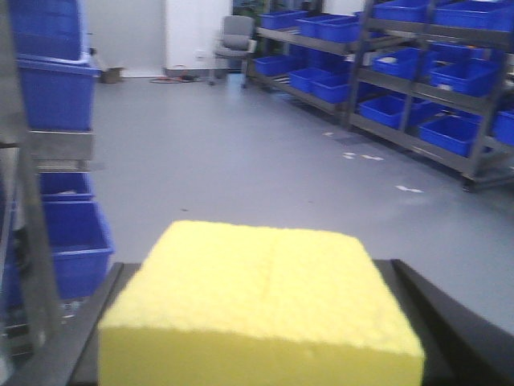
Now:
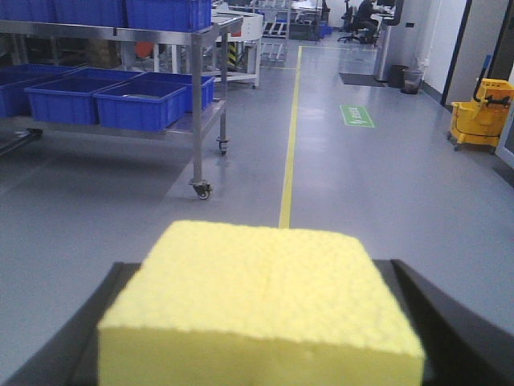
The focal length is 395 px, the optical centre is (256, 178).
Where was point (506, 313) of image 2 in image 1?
[506, 312]
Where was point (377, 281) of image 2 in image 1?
on the gripper
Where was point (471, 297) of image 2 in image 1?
[471, 296]
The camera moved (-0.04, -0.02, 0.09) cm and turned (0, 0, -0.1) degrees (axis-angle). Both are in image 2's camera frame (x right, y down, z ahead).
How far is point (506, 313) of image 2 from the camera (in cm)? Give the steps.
Match in image 1: (506, 312)
Lens distortion: small
Without the rotation = (506, 312) rotated by (0, 0, 0.1) degrees = (506, 312)
Shift in y = 312 - 313 = -1 px, too small to triangulate
Estimated depth ~ 150.3 cm
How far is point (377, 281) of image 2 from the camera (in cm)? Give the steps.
Match in image 1: it moves with the camera, so can't triangulate
Estimated depth ~ 9.0 cm
